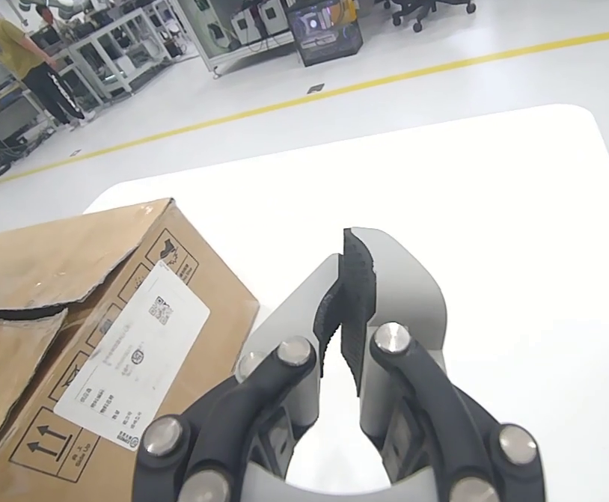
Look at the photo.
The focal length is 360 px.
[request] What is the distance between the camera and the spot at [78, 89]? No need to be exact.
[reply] 460 cm.
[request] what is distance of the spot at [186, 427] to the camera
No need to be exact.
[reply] 7 cm.
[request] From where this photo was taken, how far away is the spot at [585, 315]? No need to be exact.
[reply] 26 cm.
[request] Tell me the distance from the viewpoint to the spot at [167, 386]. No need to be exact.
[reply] 31 cm.
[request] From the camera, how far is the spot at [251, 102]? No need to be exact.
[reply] 279 cm.
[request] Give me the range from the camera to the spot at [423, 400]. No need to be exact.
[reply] 7 cm.
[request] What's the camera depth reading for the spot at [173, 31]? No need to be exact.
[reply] 472 cm.
